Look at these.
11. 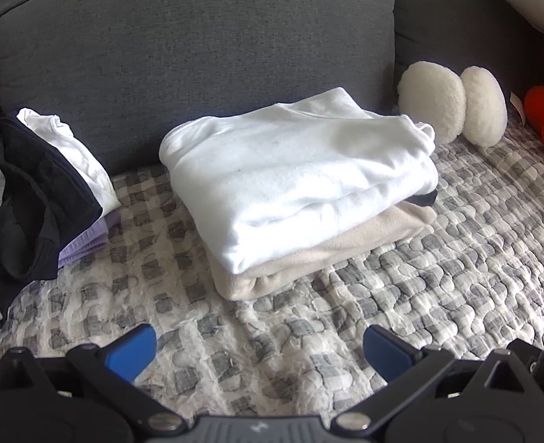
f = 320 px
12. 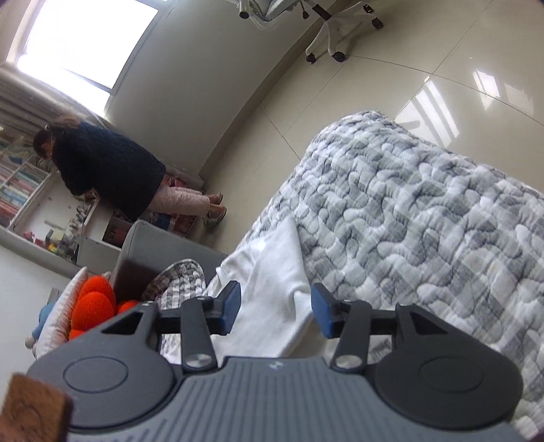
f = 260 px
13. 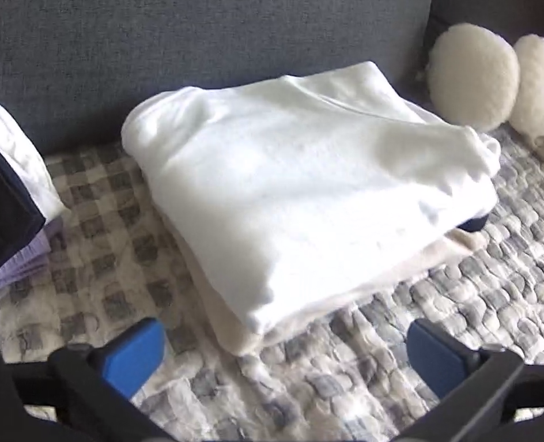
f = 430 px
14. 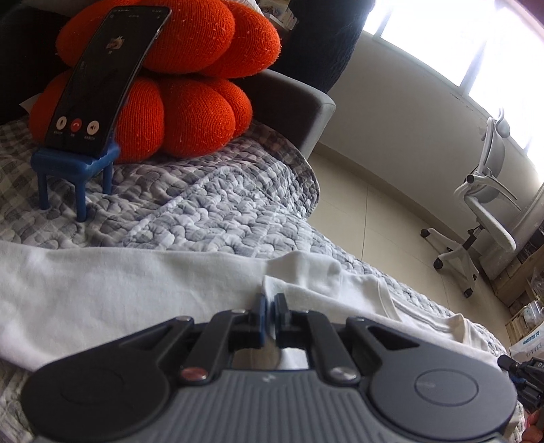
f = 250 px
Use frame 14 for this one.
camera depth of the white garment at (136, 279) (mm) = 153
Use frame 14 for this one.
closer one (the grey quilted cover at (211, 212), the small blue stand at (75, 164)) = small blue stand
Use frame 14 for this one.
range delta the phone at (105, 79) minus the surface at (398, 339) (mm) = 78
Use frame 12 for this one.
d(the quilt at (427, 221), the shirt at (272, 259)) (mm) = 139
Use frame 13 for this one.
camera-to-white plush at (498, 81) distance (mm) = 359
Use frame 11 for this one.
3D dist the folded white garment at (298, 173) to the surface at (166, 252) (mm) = 147
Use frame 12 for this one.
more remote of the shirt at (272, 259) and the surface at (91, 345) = shirt at (272, 259)
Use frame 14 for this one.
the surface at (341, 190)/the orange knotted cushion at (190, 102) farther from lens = surface at (341, 190)
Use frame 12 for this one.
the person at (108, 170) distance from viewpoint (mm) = 1086
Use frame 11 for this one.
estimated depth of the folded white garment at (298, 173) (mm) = 204
